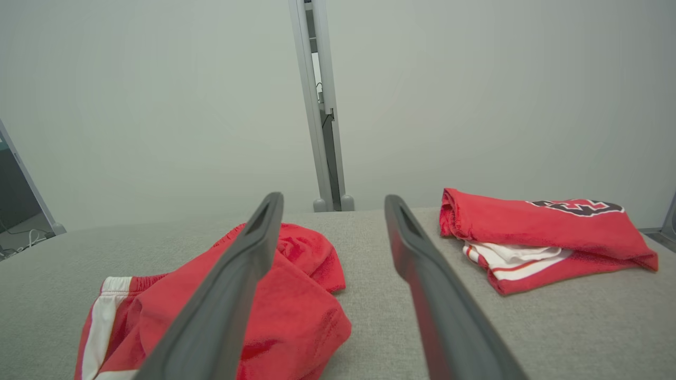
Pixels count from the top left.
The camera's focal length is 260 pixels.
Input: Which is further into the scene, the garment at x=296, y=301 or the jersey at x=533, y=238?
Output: the jersey
